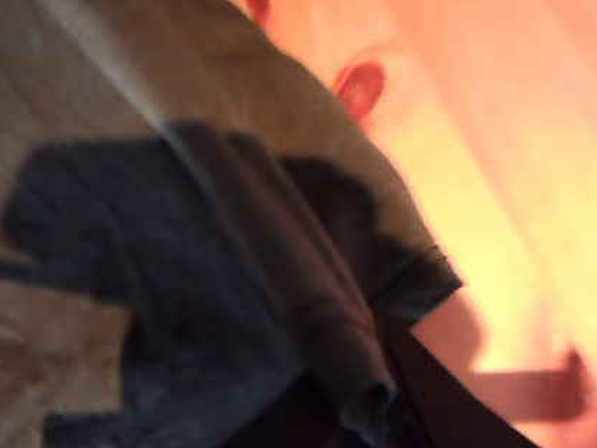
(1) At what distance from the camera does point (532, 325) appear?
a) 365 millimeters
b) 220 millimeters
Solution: b)
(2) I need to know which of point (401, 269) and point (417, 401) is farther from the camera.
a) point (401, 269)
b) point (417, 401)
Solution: a)
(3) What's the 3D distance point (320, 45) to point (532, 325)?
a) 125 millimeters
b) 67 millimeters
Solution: a)
